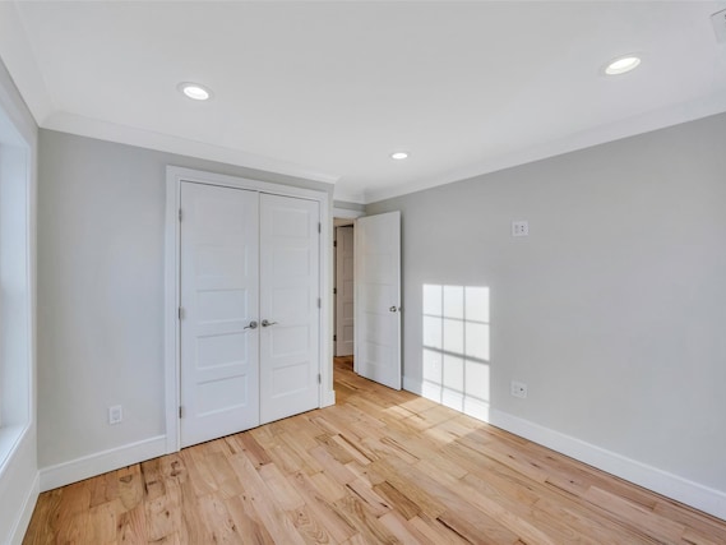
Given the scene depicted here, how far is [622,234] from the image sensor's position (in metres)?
2.23

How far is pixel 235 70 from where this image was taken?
5.07ft

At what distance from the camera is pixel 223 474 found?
6.97ft

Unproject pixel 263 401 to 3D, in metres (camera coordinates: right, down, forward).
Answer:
(-0.87, 1.12, 2.80)

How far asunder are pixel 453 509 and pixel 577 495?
78 centimetres

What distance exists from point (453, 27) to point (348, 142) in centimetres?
123

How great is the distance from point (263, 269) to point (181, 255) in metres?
0.65

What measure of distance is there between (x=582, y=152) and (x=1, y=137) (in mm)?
3422

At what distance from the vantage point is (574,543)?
1.68 m

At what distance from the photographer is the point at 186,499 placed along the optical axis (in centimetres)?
188

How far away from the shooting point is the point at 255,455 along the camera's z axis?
2356 millimetres

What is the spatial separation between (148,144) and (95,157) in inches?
13.2

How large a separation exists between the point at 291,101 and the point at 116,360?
2.02 m

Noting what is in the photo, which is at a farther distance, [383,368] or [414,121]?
[383,368]

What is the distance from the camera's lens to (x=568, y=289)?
247cm

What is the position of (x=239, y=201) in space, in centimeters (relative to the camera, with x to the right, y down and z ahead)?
(-102, -59, 264)

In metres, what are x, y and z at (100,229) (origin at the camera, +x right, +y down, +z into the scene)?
(-1.72, -0.28, 2.05)

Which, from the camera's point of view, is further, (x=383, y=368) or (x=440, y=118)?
(x=383, y=368)

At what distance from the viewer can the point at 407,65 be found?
5.05ft

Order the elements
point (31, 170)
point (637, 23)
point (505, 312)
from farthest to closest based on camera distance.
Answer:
point (505, 312)
point (31, 170)
point (637, 23)

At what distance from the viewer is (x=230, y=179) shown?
8.50ft

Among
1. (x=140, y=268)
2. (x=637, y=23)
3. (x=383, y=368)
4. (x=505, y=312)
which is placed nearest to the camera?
(x=637, y=23)
